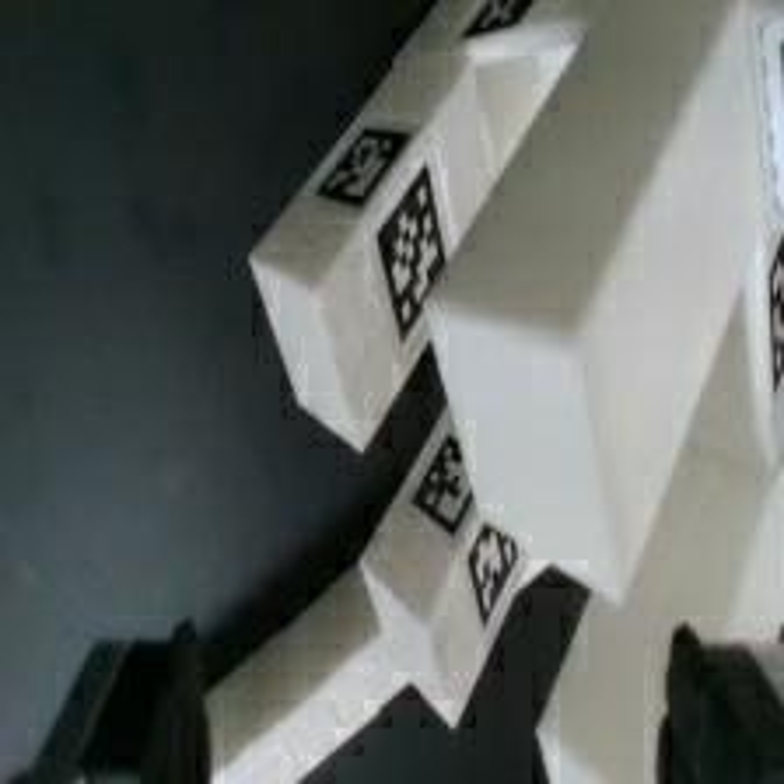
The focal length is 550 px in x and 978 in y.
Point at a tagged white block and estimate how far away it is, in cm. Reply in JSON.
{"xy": [579, 323], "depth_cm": 8.5}
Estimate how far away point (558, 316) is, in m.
0.09
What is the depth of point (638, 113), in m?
0.10
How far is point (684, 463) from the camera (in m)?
0.16
